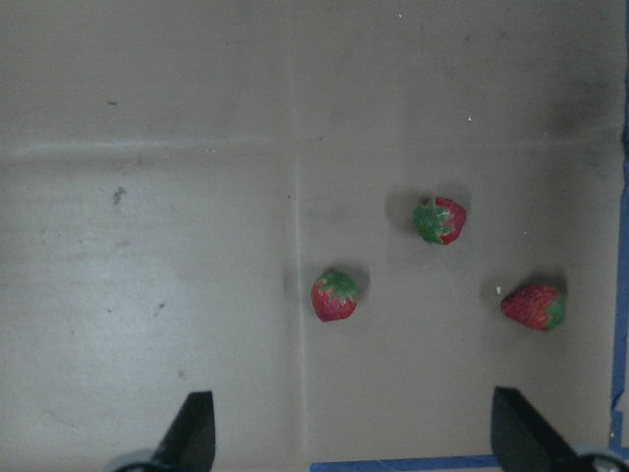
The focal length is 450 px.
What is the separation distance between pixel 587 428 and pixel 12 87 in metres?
0.476

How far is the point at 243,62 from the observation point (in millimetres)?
304

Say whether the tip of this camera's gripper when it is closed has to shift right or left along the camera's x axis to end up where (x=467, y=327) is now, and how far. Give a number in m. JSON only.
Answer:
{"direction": "right", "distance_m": 0.096}

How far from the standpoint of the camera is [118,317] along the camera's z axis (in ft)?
1.056

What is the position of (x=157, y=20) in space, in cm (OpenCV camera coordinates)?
(-10.8, -14.1, 30.0)

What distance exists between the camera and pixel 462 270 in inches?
12.81

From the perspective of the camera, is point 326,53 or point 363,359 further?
point 363,359

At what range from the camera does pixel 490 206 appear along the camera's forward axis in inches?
12.61

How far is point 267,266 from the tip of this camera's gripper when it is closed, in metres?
0.172

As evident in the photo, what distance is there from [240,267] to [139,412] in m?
0.130

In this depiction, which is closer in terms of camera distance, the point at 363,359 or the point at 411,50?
the point at 411,50

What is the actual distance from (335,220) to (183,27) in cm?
16.4

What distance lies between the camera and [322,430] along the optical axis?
0.335 metres

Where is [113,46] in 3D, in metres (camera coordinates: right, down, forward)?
(-0.137, -0.124, 0.301)

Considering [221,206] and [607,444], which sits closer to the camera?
[221,206]

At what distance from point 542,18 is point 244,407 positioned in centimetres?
34.2

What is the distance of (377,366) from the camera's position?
331 mm

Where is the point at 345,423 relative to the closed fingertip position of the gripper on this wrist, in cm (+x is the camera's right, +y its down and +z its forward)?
(0.8, 8.1, 17.6)

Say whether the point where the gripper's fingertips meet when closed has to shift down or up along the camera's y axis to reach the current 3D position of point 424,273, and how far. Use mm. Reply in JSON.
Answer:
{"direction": "up", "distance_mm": 31}

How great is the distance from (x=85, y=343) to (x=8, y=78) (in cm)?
18.8

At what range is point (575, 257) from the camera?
1.069ft

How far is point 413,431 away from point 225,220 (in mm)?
207

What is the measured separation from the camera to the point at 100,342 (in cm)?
32.3

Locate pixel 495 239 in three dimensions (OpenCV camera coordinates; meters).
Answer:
(0.125, 0.005, 0.323)

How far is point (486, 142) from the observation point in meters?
0.314
